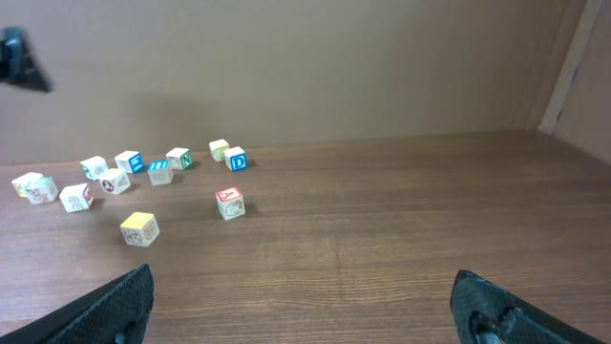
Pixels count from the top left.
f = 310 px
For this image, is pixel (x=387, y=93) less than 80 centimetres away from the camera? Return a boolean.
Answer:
true
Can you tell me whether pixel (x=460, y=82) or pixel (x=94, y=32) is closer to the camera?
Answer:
pixel (x=94, y=32)
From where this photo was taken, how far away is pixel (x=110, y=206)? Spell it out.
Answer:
forty-seven centimetres
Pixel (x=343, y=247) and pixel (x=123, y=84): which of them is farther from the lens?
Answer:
pixel (x=123, y=84)
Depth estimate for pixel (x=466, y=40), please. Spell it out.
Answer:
fifty-six centimetres
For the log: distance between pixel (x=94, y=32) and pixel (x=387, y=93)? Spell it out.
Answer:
fifty-three centimetres
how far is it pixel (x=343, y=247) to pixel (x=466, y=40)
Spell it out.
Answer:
forty-six centimetres
